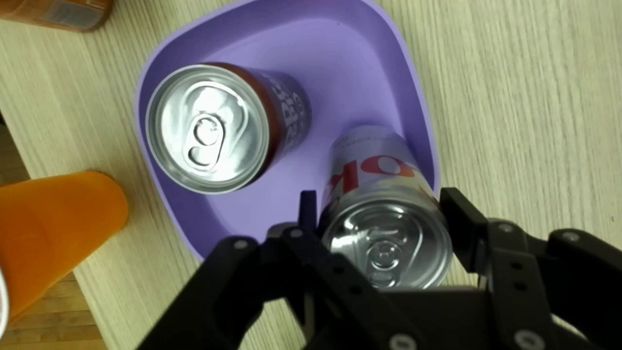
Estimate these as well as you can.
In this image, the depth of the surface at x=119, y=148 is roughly 275 millimeters.
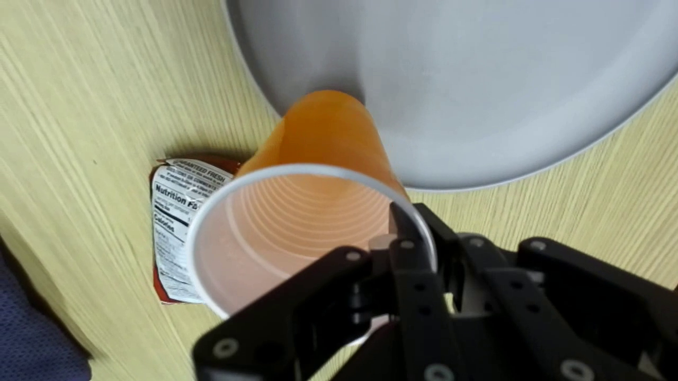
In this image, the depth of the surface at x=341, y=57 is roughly 227 millimeters.
